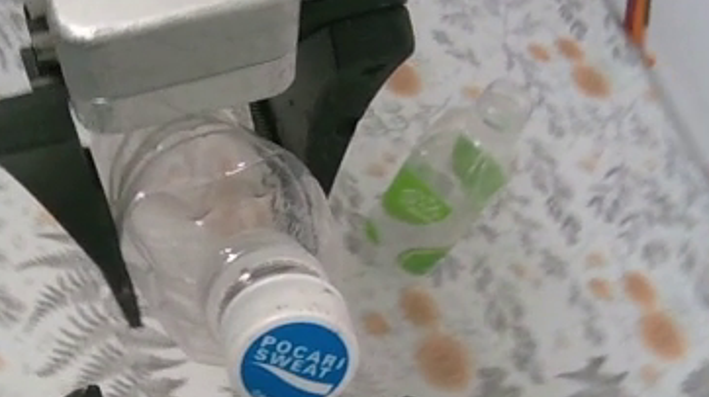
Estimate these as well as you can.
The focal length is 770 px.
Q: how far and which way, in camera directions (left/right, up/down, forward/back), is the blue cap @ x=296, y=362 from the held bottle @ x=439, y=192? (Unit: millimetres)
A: 102 mm left, 83 mm down, 291 mm back.
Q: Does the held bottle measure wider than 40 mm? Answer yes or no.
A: Yes.
